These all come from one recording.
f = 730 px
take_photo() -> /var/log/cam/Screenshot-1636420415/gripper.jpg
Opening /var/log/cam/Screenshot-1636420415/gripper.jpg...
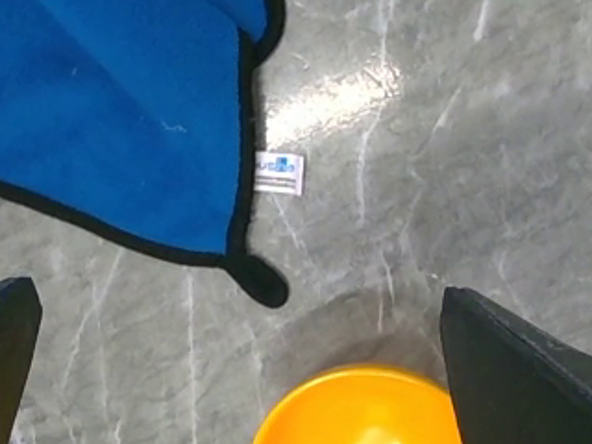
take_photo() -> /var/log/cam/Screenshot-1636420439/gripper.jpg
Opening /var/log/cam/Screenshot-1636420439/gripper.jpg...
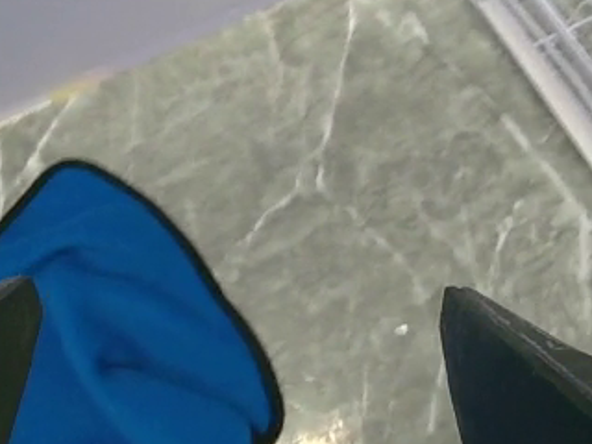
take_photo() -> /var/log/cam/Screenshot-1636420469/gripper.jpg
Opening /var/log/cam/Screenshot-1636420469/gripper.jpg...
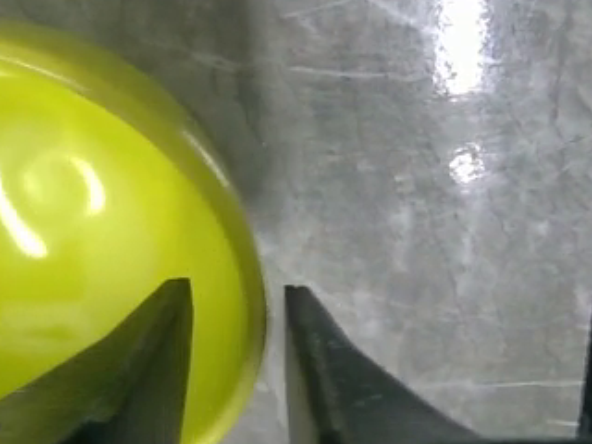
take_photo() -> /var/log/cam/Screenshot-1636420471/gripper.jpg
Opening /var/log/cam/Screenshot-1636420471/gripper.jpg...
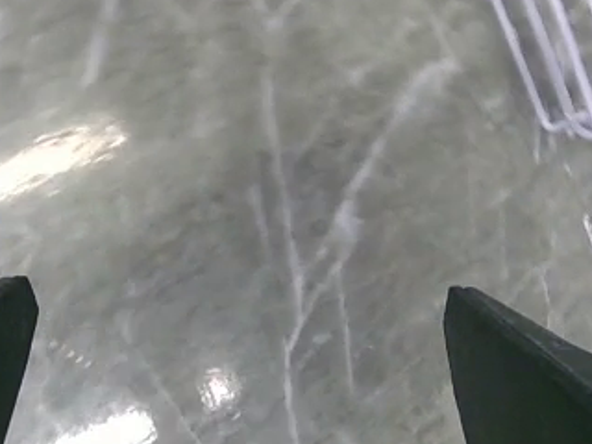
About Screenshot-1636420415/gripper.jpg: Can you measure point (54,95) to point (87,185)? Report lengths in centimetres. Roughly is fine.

5

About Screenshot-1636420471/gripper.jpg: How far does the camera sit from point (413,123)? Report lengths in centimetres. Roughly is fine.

34

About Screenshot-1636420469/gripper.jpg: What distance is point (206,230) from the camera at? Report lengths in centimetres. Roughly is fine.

16

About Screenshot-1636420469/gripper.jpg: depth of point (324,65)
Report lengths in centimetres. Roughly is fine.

17

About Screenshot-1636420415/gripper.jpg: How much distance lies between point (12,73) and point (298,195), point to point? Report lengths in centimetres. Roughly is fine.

16

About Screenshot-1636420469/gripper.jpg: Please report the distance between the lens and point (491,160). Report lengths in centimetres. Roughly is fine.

19

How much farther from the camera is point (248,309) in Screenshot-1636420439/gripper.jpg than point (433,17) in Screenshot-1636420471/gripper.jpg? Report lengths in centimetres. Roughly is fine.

15

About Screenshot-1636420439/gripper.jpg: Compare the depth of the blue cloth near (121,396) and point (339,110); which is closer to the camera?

blue cloth near (121,396)

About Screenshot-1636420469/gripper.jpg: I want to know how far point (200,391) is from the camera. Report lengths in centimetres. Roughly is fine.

16

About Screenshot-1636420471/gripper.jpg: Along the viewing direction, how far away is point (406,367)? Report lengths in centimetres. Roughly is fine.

35

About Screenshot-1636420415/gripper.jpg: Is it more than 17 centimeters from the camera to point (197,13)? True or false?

True.

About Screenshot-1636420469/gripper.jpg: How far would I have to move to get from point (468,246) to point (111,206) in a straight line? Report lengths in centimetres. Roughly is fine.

10

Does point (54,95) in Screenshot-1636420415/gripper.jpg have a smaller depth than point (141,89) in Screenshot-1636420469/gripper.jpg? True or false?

False.

